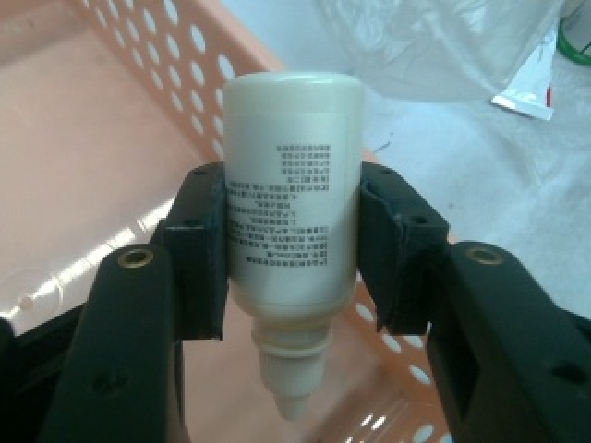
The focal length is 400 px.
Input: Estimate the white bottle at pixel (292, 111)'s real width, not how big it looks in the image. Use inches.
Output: 1.2 in.
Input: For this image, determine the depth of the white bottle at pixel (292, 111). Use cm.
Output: 8.8 cm.
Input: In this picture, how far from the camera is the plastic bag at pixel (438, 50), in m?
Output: 0.232 m.
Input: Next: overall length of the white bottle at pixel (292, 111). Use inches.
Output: 3.6 in.
